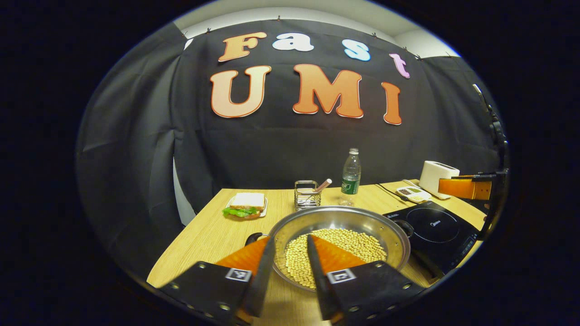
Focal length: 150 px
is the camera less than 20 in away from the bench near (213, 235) Yes
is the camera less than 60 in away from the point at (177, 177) Yes
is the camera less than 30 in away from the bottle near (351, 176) Yes
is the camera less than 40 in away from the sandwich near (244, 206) Yes
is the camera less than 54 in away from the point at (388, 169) Yes
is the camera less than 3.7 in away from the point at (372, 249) No
